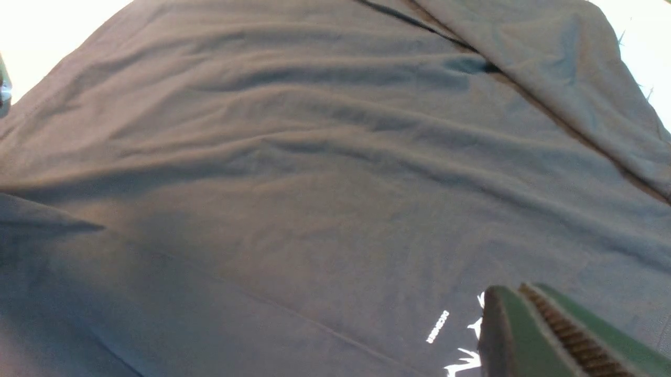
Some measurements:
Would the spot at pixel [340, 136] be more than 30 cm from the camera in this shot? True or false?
true
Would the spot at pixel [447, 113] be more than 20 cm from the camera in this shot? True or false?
true
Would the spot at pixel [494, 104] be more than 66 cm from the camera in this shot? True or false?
false
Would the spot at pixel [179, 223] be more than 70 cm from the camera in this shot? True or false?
false
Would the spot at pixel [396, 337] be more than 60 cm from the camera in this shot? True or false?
false
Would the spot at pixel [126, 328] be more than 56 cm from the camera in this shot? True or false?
false
